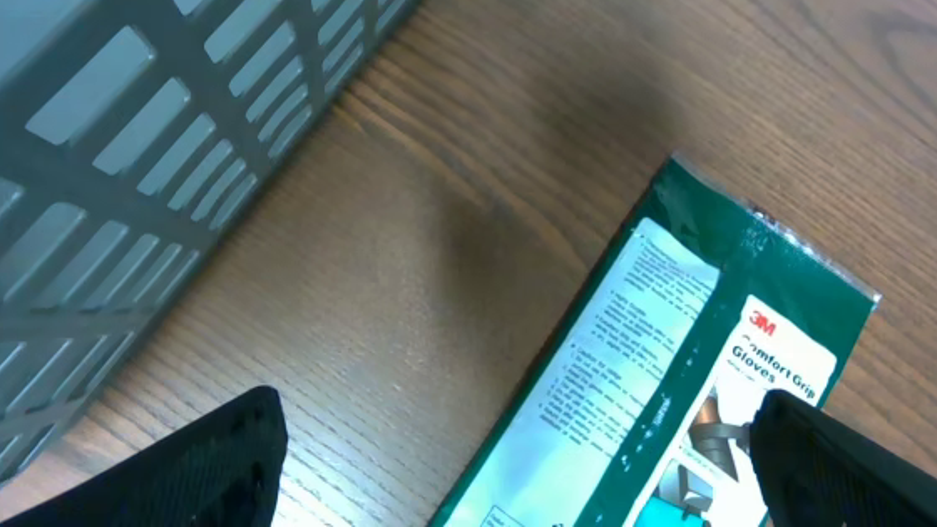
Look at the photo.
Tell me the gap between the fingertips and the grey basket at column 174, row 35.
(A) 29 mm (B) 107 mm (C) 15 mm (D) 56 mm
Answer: B
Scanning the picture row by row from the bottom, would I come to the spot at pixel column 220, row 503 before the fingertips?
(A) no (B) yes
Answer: B
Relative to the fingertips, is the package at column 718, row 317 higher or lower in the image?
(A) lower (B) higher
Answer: B
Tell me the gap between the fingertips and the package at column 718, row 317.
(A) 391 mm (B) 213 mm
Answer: B
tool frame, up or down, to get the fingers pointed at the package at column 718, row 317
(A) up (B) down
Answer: B
